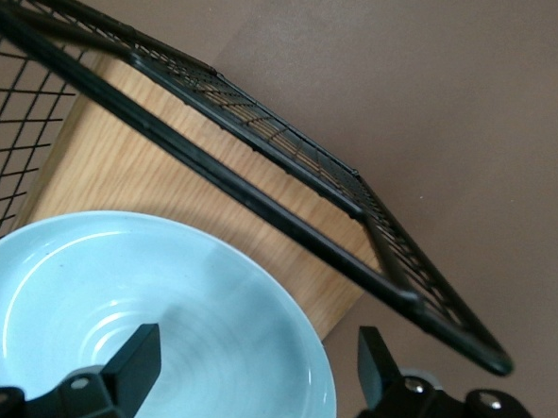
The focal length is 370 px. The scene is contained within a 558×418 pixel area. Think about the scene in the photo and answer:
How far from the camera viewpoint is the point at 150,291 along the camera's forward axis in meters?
0.17

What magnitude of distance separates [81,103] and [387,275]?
0.479ft

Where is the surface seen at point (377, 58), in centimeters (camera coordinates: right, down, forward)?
(7.9, -12.2, 29.1)

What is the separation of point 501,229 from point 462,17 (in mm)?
180

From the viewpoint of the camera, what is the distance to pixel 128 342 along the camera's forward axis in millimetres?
135

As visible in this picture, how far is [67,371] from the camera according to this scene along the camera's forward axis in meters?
0.18

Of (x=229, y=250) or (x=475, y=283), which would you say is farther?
(x=475, y=283)

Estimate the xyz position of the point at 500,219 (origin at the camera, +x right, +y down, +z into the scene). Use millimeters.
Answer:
(194, 9, 313)

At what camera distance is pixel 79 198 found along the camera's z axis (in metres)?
0.17

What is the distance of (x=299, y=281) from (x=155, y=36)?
249mm

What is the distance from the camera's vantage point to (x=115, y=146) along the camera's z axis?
0.16 m

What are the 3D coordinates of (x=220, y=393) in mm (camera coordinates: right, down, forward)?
(-28, 90, 178)

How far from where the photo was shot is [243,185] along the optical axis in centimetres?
6.9

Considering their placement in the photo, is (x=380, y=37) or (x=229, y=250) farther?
(x=380, y=37)

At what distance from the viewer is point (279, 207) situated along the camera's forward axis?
0.229 feet

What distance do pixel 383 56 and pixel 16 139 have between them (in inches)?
12.27

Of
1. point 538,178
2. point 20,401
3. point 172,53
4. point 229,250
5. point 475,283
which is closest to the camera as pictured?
point 20,401

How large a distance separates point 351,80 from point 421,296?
258mm

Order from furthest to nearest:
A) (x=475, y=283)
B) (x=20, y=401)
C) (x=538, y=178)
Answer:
(x=475, y=283) → (x=538, y=178) → (x=20, y=401)

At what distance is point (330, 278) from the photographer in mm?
167

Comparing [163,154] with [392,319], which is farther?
[392,319]

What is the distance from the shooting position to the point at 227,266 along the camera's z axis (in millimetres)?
159

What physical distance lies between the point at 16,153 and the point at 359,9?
33.1 centimetres
